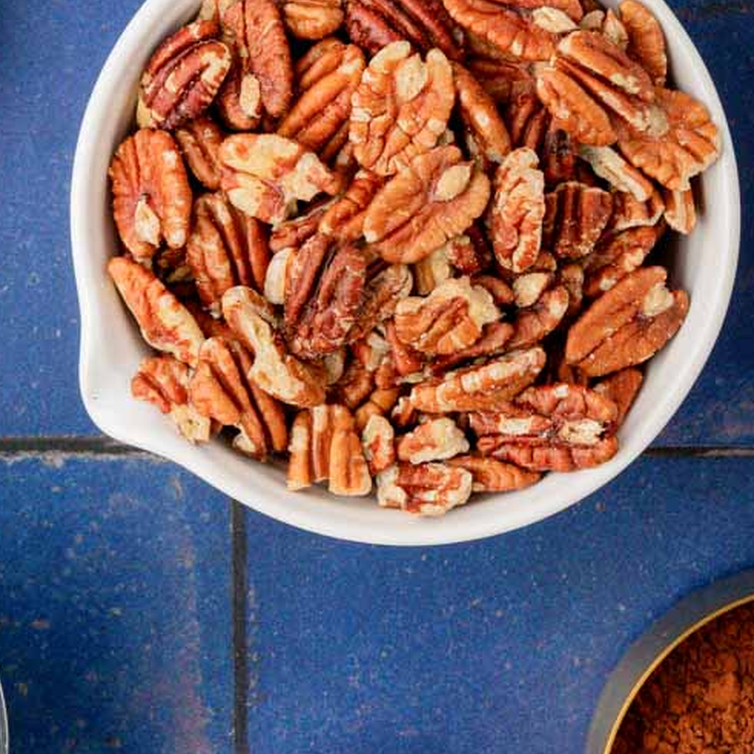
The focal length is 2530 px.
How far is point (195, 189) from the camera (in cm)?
44.0
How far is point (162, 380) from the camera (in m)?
0.431
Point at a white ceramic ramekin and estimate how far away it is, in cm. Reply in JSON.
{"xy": [119, 114], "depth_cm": 44.0}
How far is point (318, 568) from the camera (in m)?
0.499
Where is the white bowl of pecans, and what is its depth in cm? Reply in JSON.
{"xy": [404, 215], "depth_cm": 42.7}
